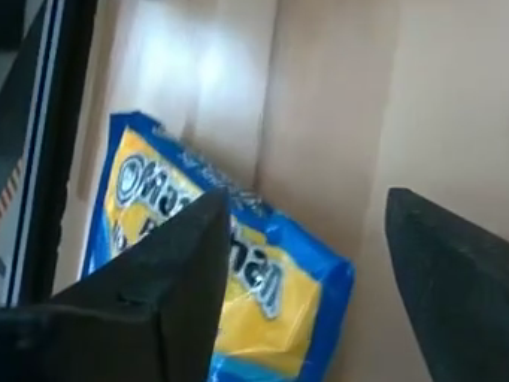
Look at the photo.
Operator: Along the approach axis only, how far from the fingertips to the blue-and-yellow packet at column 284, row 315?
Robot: 7 millimetres along the approach axis.
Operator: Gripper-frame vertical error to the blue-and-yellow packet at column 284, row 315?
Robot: Move 37 millimetres down.
